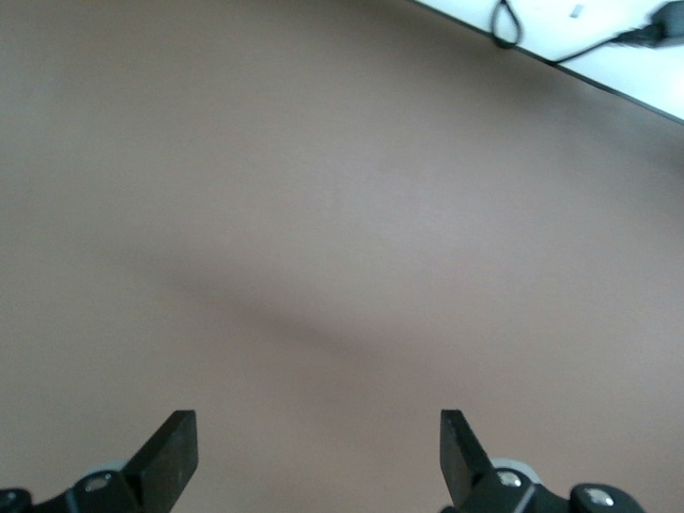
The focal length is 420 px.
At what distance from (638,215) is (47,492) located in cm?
85.1

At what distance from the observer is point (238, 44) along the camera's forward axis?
0.519 m

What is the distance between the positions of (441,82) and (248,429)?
0.511m

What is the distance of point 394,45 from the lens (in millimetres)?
516

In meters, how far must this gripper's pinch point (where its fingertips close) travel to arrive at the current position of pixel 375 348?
0.379

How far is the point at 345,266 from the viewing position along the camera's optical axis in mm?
531

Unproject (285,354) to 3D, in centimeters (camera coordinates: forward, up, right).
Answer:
(53.9, -12.1, -7.7)

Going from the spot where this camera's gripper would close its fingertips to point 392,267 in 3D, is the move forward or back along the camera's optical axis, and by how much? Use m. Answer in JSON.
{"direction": "forward", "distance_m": 0.366}

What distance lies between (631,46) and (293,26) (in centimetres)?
41.1

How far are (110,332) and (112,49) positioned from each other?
365 mm

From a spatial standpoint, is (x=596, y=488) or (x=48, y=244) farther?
(x=48, y=244)

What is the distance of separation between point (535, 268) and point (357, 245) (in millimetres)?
229

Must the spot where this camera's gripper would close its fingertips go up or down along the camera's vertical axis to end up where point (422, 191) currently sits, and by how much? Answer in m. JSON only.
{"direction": "up", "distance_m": 0.150}

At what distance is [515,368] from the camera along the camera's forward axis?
53.3 cm

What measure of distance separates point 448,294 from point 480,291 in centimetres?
4.1

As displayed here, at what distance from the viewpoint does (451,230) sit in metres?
0.526

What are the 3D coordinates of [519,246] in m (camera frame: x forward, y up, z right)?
(0.525, 0.019, 0.222)

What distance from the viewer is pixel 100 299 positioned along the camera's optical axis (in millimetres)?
540

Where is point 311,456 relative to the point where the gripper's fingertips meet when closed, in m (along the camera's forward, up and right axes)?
(0.381, -0.196, -0.034)

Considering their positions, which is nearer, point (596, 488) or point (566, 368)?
point (596, 488)

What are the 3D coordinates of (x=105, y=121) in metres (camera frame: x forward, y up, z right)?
(0.528, 0.180, -0.309)

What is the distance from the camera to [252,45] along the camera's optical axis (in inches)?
20.44

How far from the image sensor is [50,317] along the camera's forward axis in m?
0.543

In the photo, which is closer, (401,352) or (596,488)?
(596,488)

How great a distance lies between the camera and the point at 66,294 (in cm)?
54.1
